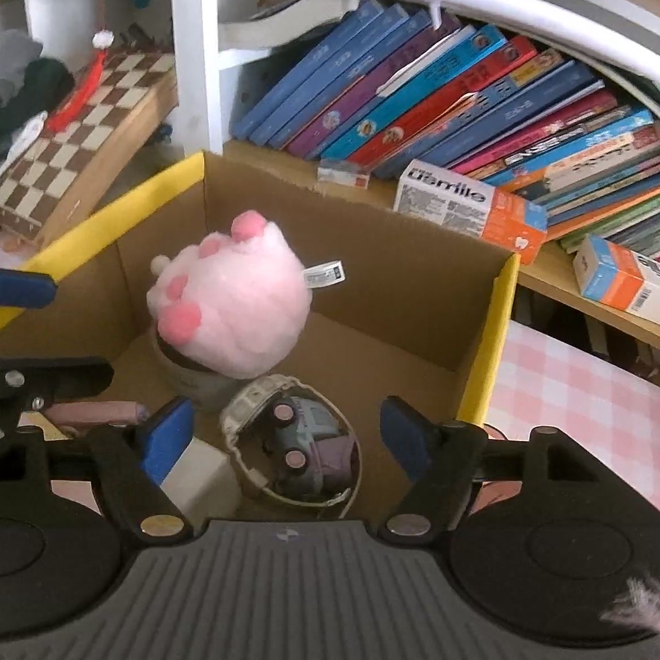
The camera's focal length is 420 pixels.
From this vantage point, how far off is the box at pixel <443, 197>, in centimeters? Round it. 35 cm
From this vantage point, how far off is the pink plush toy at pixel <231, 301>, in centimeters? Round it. 20 cm
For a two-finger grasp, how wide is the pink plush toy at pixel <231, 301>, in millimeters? 82 mm
